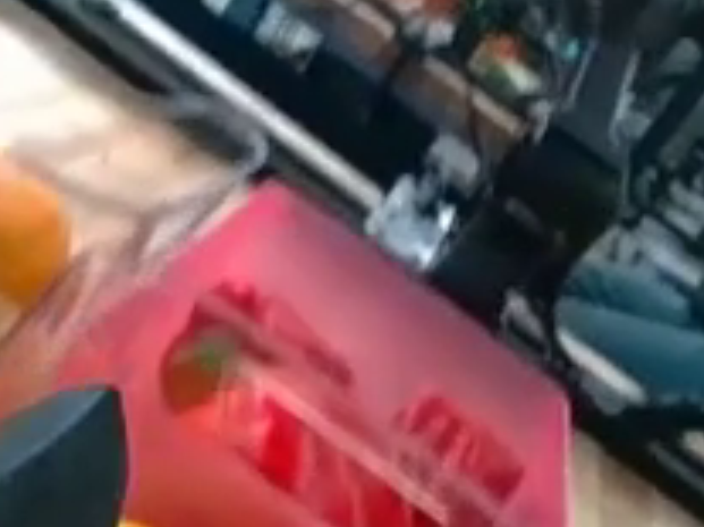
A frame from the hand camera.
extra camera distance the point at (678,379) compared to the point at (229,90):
117.6 cm
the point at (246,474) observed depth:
32.6 cm
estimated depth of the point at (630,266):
215.0 cm
